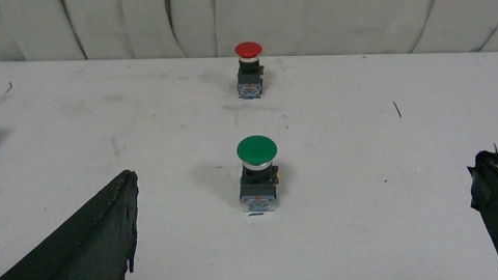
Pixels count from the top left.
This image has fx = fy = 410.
Q1. How far to the left or right of where the gripper is pointing is the green-capped button at pixel 258,173?
A1. left: 0.2 inches

Q2. How far must the end effector move forward until its tips are level with the green-capped button at pixel 258,173?
Options: 1.8 inches | 3.0 inches | 5.1 inches | 8.6 inches
A2. 8.6 inches

